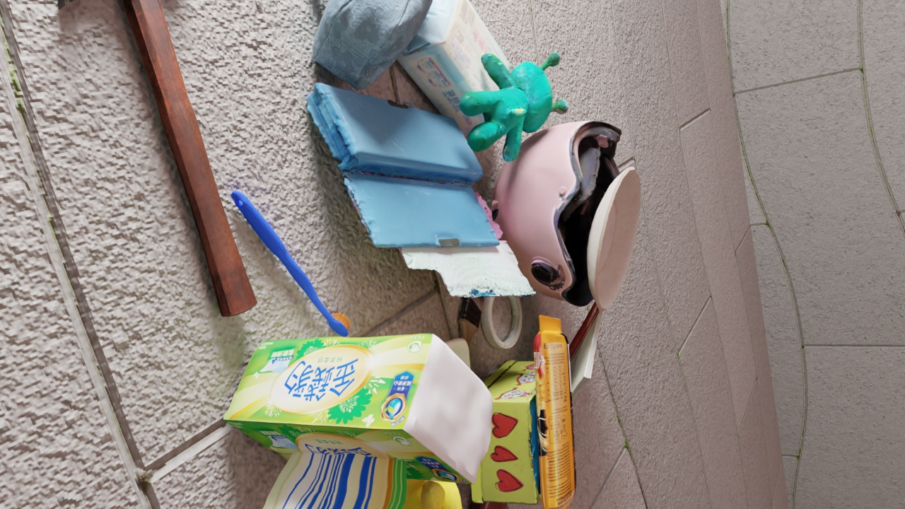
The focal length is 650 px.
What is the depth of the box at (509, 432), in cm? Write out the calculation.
Endpoints: (506, 361), (505, 502)
Physical size: about 17.3 cm
Apparent size = sqrt((506 - 505)^2 + (502 - 361)^2) = 141 px
Distance from the camera = focal length * physical size / apparent size = 650 * 17.3 / 141 = 79.8 cm
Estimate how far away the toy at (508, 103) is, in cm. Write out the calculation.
Endpoints: (503, 63), (504, 160)
Physical size: about 11.6 cm
Apparent size = sqrt((504 - 503)^2 + (160 - 63)^2) = 97 px
Distance from the camera = focal length * physical size / apparent size = 650 * 11.6 / 97 = 77.7 cm
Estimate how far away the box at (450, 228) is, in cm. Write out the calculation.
Endpoints: (343, 173), (534, 292)
Physical size: about 24.9 cm
Apparent size = sqrt((534 - 343)^2 + (292 - 173)^2) = 225 px
Distance from the camera = focal length * physical size / apparent size = 650 * 24.9 / 225 = 71.9 cm
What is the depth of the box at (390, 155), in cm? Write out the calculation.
Endpoints: (316, 84), (498, 243)
Physical size: about 25.5 cm
Apparent size = sqrt((498 - 316)^2 + (243 - 84)^2) = 242 px
Distance from the camera = focal length * physical size / apparent size = 650 * 25.5 / 242 = 68.5 cm
